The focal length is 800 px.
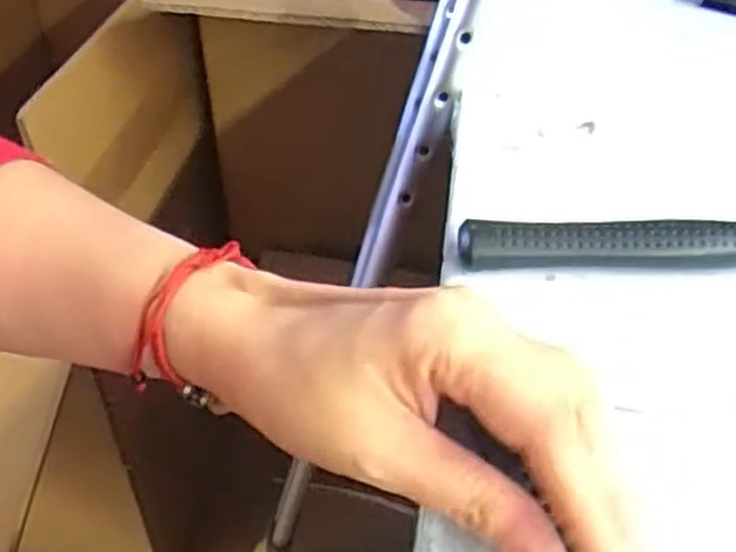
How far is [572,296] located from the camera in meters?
0.342

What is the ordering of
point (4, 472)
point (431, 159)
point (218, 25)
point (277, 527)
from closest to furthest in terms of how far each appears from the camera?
point (431, 159) < point (4, 472) < point (218, 25) < point (277, 527)

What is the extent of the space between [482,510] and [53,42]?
3.916 feet

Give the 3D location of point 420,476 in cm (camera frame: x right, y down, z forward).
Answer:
(1.5, 5.6, 23.6)

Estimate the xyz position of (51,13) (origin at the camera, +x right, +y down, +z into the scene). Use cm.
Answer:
(-48.9, -40.4, 118.3)

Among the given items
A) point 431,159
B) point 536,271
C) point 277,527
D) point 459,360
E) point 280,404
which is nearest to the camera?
point 459,360

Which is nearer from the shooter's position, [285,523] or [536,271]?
[536,271]

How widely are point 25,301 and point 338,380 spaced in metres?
0.156

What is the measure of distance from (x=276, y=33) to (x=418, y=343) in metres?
0.513

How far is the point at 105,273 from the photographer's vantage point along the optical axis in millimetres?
309

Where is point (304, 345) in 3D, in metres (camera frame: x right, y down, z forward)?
(-0.020, 0.021, 0.250)

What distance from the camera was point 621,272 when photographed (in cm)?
34.2

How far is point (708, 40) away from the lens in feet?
1.728

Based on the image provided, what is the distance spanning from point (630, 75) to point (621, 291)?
30.8cm

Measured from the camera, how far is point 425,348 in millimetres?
233

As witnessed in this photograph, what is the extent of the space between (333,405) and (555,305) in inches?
5.42

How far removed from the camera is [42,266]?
0.322m

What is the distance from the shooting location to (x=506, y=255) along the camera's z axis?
335 mm

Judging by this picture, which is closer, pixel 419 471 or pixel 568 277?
pixel 419 471

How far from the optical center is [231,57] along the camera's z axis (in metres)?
0.726

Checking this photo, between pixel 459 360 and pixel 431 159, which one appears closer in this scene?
pixel 459 360

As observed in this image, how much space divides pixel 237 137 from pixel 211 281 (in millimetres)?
524

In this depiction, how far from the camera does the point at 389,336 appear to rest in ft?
0.781
